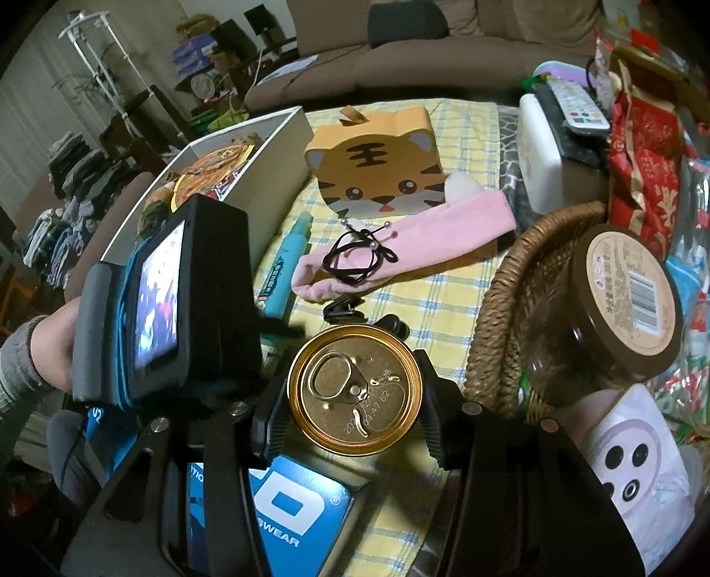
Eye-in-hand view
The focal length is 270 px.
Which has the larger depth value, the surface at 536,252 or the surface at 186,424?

the surface at 536,252

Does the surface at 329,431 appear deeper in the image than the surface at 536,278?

nope

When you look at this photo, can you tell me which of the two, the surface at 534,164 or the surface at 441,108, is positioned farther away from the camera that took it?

the surface at 441,108

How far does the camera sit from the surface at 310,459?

about 20 cm

